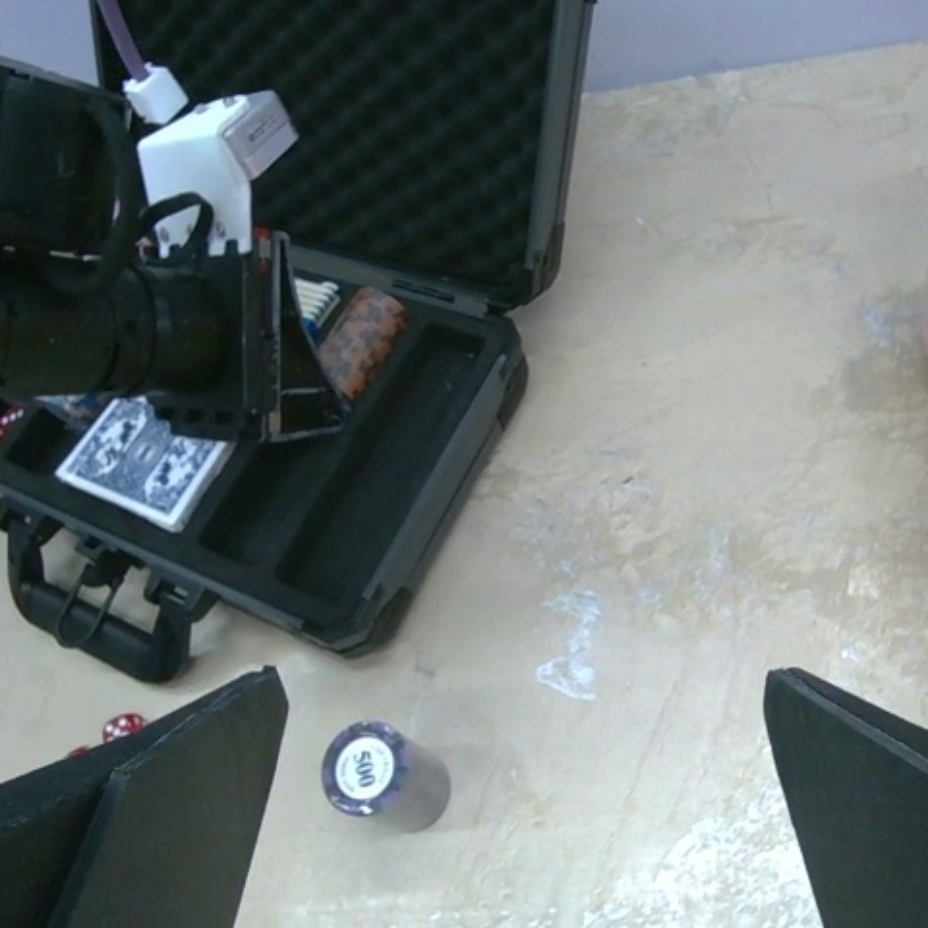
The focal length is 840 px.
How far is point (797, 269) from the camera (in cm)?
53.8
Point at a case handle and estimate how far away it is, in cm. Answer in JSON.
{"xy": [149, 656], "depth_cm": 45.1}
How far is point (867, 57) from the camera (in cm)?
62.1
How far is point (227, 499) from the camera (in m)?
0.46
